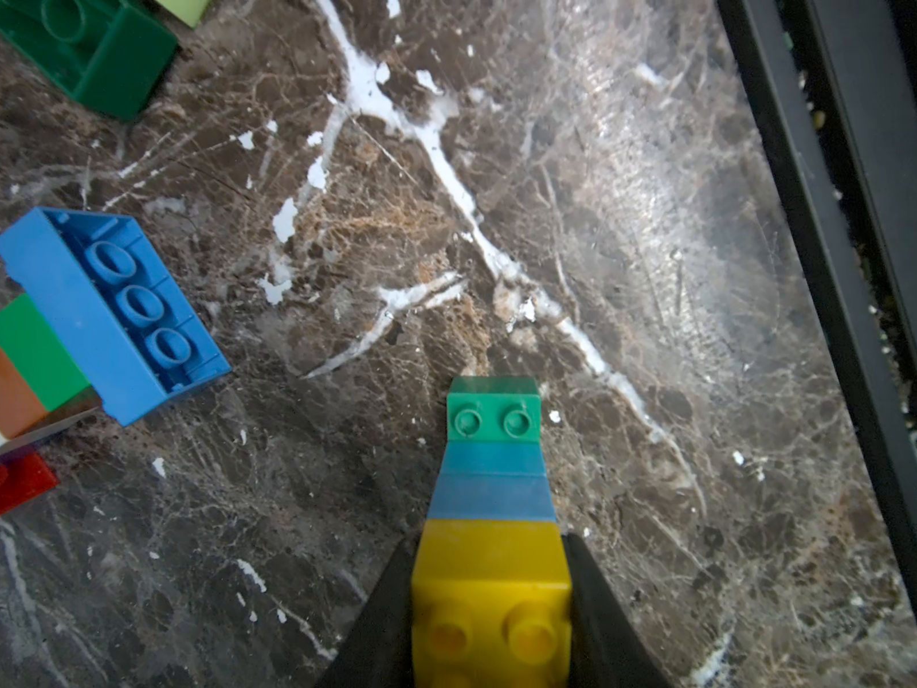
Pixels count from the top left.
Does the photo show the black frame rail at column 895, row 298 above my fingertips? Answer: yes
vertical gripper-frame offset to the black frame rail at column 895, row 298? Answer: up 0.037 m
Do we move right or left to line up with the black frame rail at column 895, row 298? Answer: right
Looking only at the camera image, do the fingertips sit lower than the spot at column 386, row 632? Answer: no
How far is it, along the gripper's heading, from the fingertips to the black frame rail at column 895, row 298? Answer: about 0.063 m
